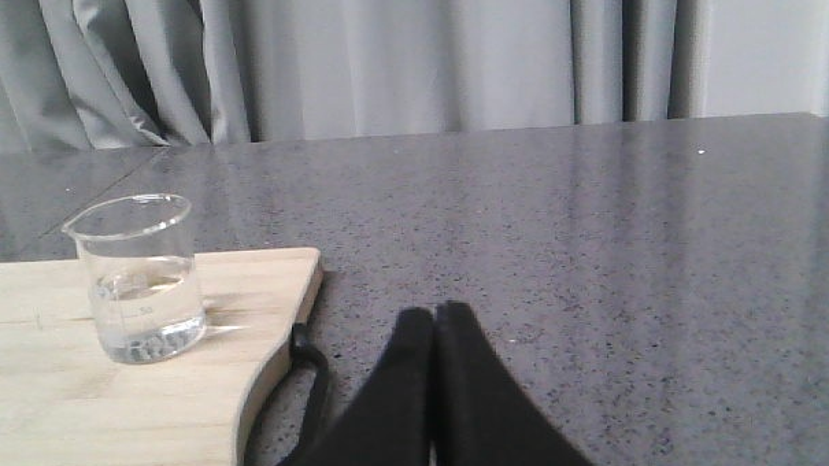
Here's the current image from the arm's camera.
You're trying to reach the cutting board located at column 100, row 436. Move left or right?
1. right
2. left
2.
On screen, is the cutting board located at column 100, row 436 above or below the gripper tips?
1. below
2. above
1.
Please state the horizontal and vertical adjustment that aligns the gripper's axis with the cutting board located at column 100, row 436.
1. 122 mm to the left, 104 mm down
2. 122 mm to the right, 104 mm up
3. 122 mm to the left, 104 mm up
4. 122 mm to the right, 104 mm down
1.
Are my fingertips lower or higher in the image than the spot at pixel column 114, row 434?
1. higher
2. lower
1.
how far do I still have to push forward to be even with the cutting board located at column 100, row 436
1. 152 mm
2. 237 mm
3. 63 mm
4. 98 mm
4.
